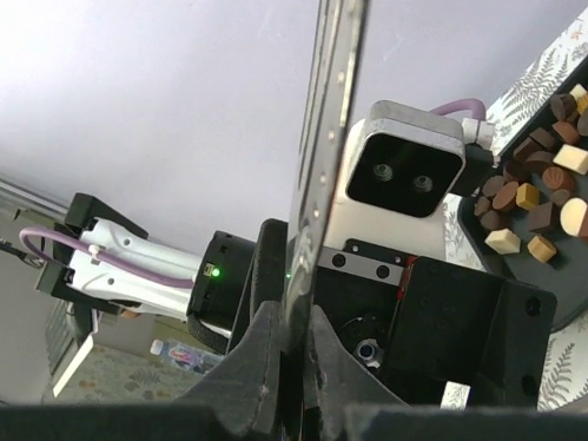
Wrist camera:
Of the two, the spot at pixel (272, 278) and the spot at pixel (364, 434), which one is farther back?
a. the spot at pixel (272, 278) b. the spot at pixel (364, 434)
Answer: a
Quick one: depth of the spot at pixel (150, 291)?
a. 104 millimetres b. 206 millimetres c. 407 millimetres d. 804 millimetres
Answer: c
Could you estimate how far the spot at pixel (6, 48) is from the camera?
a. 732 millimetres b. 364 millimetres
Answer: a
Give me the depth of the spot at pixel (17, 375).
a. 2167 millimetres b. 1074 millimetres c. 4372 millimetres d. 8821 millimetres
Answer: a
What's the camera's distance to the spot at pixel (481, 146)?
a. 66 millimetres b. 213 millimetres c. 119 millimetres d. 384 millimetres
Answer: b
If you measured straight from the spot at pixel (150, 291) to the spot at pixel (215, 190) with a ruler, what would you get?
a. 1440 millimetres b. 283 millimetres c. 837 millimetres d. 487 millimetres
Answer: d
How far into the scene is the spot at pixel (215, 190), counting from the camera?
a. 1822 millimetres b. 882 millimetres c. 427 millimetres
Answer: b
